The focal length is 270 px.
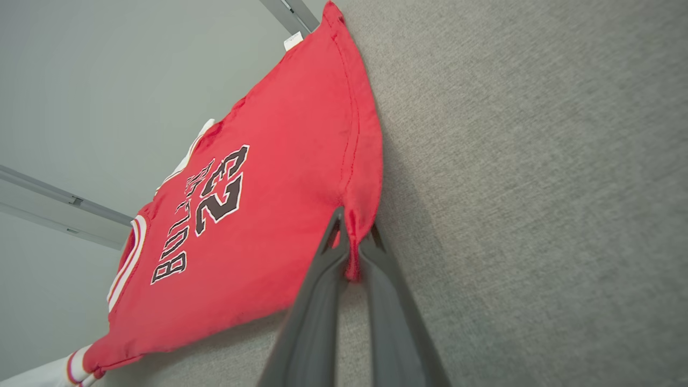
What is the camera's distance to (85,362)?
207mm

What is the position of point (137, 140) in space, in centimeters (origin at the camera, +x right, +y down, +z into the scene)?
(-65.5, -16.2, 82.4)

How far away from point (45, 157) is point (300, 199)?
1122 mm

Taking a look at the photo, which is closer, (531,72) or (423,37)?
(531,72)

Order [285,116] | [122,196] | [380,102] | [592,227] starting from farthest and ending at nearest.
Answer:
[122,196], [285,116], [380,102], [592,227]

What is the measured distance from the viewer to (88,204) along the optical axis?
3.153ft

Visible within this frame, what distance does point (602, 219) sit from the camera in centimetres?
8.6

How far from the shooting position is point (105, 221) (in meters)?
1.00

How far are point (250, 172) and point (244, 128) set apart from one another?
98mm

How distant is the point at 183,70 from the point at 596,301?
881 millimetres

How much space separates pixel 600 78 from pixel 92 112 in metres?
1.06

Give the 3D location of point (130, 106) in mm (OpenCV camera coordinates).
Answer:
(-615, -245, 745)

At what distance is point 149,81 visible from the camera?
2.315 feet

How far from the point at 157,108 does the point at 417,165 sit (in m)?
0.89

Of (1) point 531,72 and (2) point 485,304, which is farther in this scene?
(1) point 531,72

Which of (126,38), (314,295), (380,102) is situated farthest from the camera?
(126,38)

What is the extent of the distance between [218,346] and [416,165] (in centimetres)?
18.3

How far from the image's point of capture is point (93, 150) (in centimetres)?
81.8

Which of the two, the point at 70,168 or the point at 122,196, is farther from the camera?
the point at 122,196

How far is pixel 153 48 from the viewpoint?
65.3cm

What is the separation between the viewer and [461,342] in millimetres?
99

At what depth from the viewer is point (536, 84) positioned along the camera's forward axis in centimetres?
11.7

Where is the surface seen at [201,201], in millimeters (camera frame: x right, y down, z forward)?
(-152, 10, 281)
